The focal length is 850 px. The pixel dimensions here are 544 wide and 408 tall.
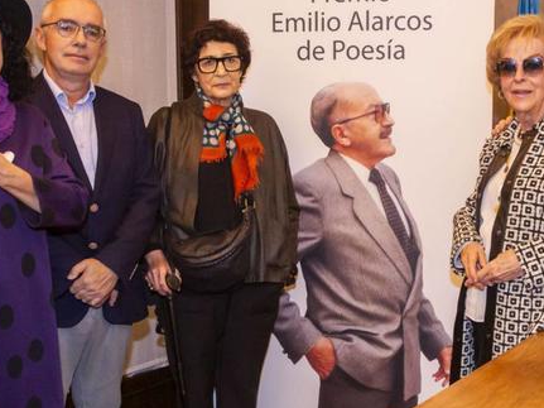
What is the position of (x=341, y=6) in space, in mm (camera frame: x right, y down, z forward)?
(265, -747, 3241)

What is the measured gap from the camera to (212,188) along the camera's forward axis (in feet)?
9.73

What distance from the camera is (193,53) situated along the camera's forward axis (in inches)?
119

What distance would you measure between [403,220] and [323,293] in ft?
1.36

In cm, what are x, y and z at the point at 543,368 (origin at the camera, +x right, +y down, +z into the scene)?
(59, 36, 180)

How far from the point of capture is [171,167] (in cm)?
295

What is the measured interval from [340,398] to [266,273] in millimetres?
635

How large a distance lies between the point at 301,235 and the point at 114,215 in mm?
776

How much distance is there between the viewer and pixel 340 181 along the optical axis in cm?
322

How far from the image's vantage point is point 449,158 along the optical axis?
3171 millimetres

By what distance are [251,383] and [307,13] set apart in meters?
1.41

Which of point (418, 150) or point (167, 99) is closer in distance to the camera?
point (418, 150)

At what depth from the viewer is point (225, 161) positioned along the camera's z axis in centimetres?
298

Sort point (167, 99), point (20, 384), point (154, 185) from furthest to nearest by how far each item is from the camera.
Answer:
1. point (167, 99)
2. point (154, 185)
3. point (20, 384)

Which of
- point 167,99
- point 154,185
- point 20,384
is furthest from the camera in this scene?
point 167,99

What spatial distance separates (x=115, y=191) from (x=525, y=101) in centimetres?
131

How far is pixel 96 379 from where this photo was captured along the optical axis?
286 centimetres

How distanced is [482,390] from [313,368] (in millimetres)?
1662

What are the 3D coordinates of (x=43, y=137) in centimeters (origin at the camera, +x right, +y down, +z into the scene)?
(-63, -18, 247)

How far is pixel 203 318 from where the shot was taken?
118 inches

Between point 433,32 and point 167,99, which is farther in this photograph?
point 167,99

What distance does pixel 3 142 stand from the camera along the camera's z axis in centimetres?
236
